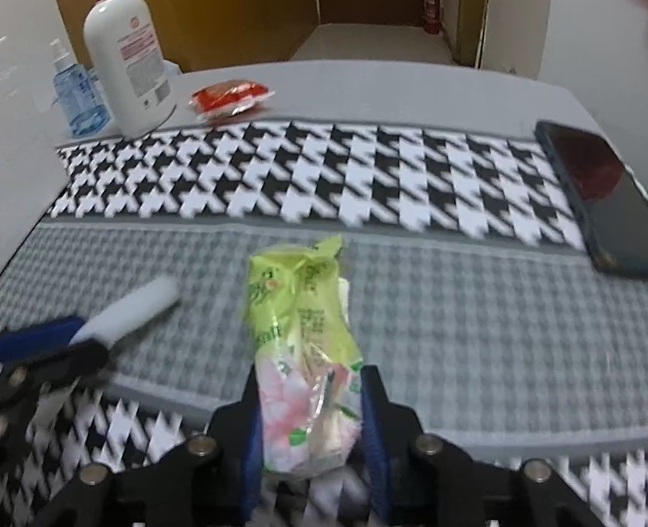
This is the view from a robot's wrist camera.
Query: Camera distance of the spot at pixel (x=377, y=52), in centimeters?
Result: around 247.8 cm
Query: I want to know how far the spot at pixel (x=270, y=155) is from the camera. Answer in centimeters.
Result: around 26.7 cm
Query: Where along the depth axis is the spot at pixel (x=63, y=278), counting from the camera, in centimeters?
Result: around 20.5 cm
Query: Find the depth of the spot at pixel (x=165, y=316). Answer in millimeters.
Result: around 180 mm
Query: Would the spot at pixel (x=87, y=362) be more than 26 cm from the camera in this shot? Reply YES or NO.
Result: NO
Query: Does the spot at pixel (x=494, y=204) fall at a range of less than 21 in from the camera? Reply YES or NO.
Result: YES
